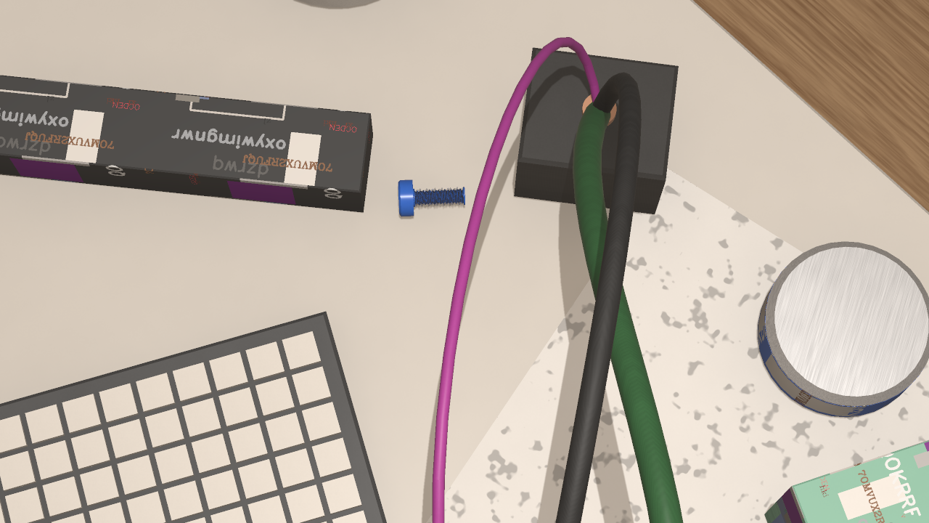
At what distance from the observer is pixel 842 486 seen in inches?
36.74

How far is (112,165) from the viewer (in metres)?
1.028

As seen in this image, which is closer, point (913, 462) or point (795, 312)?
point (913, 462)

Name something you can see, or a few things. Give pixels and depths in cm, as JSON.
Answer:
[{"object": "can", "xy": [845, 329], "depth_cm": 100.6}]

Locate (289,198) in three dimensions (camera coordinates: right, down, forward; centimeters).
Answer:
(-9.1, -3.3, 104.8)

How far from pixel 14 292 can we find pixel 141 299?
0.216 feet

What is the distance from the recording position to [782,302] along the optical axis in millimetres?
1010

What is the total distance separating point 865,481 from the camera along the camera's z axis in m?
0.934

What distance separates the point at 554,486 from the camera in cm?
101.9

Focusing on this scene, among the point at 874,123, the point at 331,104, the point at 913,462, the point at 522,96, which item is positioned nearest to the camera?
the point at 522,96

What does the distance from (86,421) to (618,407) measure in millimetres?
268

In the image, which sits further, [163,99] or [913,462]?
[163,99]

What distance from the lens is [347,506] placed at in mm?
999

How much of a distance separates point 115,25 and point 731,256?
1.151 ft

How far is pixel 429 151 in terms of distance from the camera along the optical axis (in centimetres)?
106.8

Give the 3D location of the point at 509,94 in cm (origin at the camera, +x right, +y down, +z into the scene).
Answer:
(2.4, -8.9, 107.7)

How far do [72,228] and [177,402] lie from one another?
4.49 inches

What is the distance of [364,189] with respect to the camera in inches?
41.33
